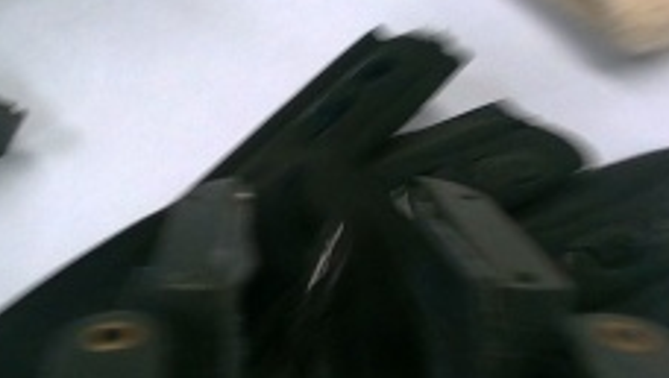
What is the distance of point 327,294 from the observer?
10.8cm

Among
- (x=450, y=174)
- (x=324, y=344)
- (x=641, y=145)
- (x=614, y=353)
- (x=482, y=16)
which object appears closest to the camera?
(x=614, y=353)

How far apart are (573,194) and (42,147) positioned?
0.486 feet

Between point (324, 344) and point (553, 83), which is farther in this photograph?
point (553, 83)

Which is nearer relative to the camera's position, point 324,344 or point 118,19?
point 324,344

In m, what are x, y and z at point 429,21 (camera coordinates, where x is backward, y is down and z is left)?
(-0.195, -0.050, -0.028)

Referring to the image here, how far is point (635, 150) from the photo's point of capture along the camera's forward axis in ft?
0.538

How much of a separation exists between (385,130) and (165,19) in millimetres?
104

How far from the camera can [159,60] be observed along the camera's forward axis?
20.1cm

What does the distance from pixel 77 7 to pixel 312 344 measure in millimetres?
171

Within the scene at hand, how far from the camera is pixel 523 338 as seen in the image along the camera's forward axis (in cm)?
7.3

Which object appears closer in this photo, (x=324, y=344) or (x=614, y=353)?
(x=614, y=353)

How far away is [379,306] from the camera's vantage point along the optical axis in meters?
0.109

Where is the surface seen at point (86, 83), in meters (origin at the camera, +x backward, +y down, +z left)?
(-0.199, -0.034, 0.080)

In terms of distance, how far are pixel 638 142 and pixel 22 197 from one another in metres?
0.167

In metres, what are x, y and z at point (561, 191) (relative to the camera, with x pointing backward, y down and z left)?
(-0.131, 0.001, -0.045)

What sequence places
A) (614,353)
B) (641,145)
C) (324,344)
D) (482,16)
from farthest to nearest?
(482,16) → (641,145) → (324,344) → (614,353)

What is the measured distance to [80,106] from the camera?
7.64 inches

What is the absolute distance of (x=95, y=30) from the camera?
0.211 metres

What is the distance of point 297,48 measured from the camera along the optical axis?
19.6cm

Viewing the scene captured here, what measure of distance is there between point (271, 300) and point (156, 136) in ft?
0.306

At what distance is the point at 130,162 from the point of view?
0.594 feet

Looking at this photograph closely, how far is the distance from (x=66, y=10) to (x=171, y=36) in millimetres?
45
